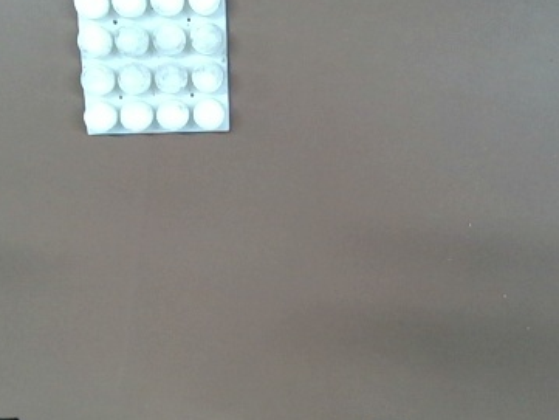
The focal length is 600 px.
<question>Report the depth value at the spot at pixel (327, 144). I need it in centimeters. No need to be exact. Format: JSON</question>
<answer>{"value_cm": 54}</answer>
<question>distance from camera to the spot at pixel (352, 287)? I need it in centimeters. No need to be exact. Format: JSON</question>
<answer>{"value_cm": 58}</answer>
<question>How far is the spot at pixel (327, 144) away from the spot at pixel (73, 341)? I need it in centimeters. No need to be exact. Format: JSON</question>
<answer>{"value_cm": 31}</answer>
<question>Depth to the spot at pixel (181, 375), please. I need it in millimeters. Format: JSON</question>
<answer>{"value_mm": 593}</answer>
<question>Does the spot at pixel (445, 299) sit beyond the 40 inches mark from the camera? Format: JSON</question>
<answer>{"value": false}</answer>
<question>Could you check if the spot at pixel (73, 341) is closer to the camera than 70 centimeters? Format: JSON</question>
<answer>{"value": true}</answer>
